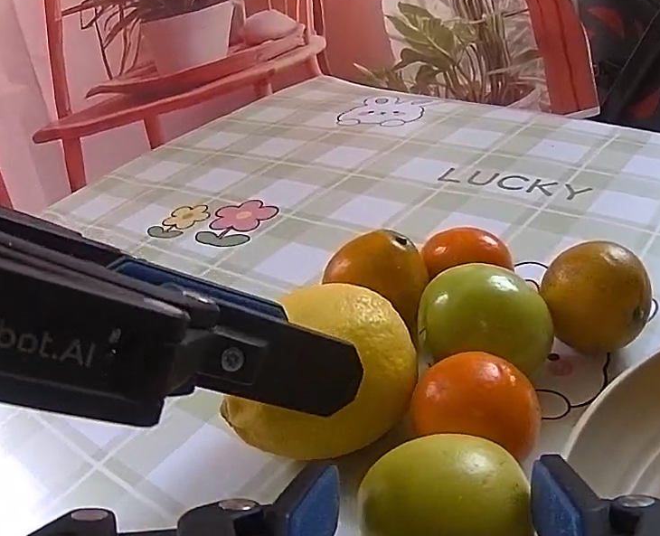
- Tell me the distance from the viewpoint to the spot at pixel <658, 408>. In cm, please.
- 19.2 centimetres
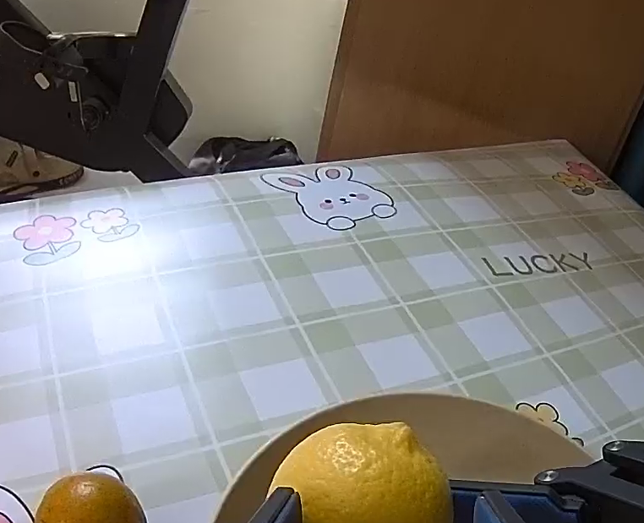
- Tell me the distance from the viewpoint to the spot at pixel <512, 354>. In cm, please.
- 34.0 centimetres
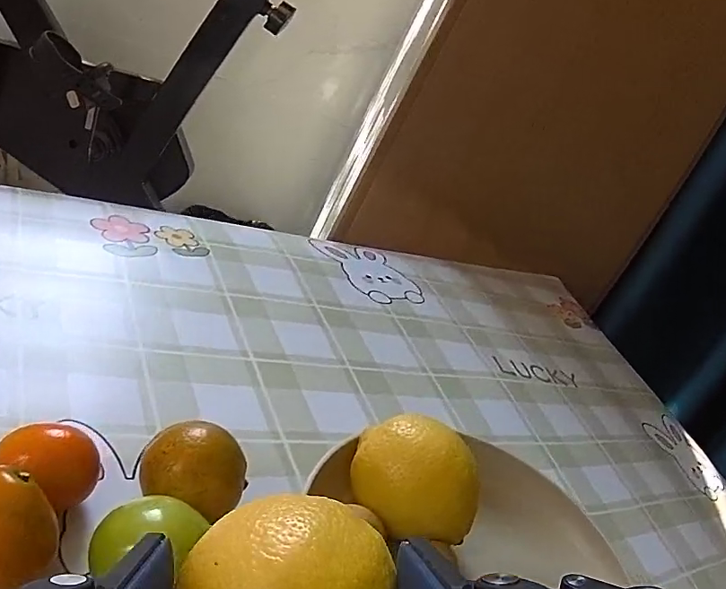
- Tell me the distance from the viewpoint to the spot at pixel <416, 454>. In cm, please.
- 28.2 centimetres
